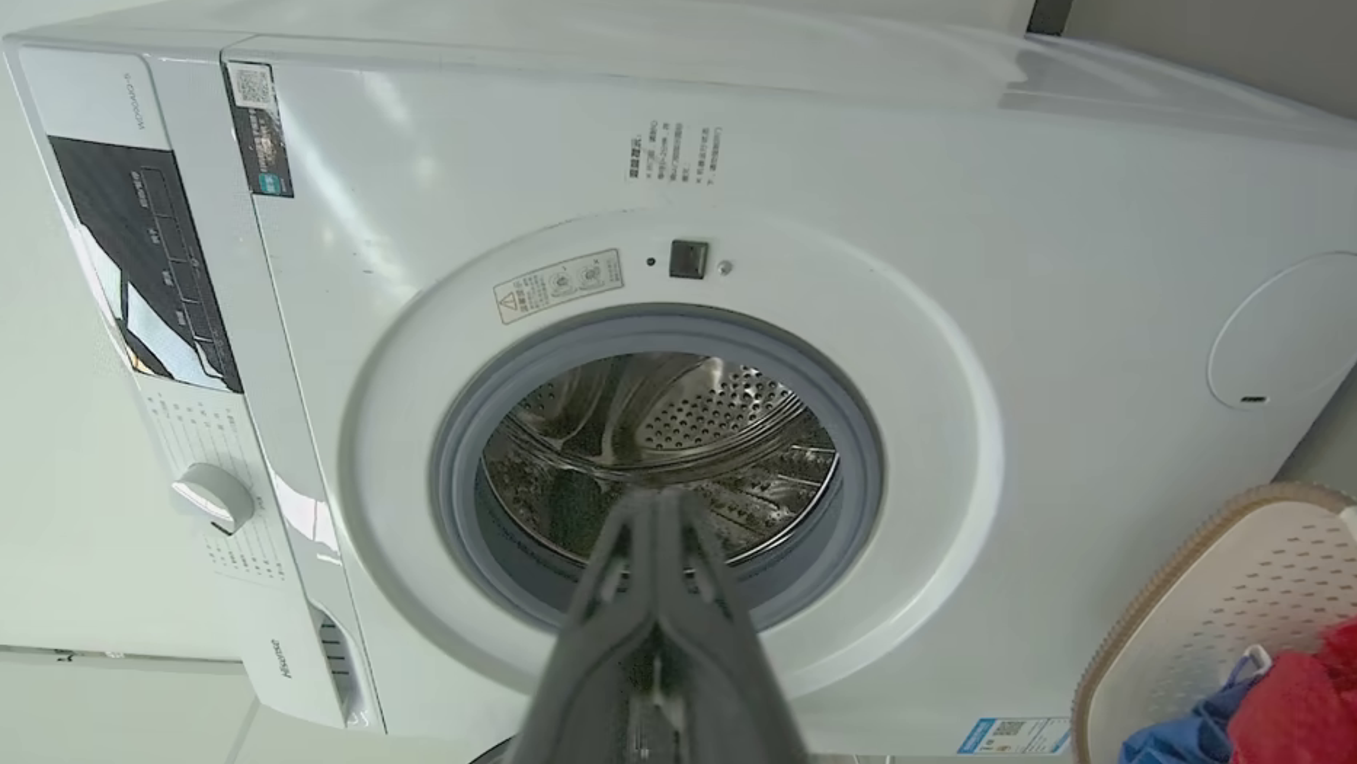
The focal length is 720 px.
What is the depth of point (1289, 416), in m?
0.486
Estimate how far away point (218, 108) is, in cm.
36.2
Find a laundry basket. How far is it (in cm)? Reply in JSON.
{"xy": [1301, 556], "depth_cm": 44.2}
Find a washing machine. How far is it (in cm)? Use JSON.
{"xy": [938, 287], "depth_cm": 42.2}
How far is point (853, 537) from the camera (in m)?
0.572
